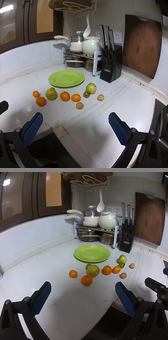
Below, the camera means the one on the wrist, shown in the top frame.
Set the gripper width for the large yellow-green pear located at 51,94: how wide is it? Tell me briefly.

Something like 4.9 cm.

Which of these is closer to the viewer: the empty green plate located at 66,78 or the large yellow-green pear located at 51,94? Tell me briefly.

The closer one is the large yellow-green pear.

